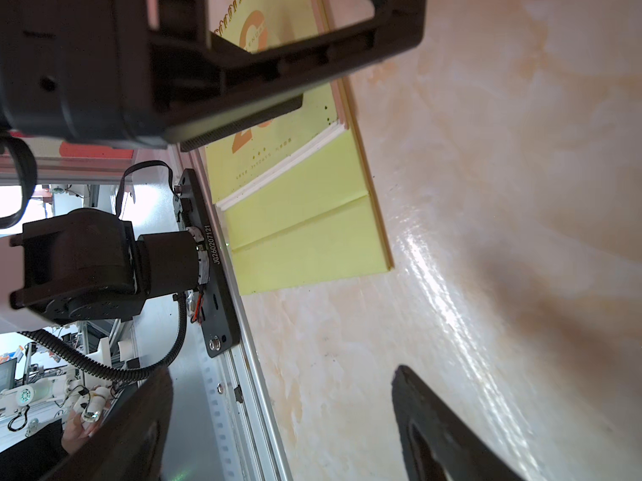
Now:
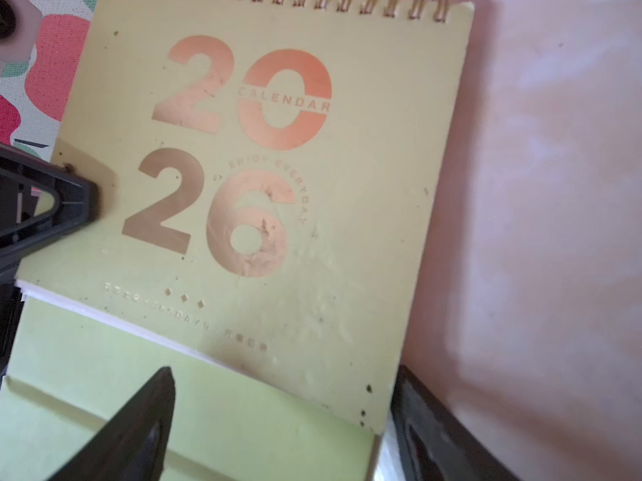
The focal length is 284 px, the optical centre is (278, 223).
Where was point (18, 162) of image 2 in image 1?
moved
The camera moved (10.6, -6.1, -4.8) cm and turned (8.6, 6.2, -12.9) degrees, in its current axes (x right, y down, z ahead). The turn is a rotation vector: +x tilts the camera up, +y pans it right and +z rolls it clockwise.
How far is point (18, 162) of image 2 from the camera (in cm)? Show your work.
Same point in image 1: it moved, so can't triangulate
Estimated depth ~ 10.8 cm
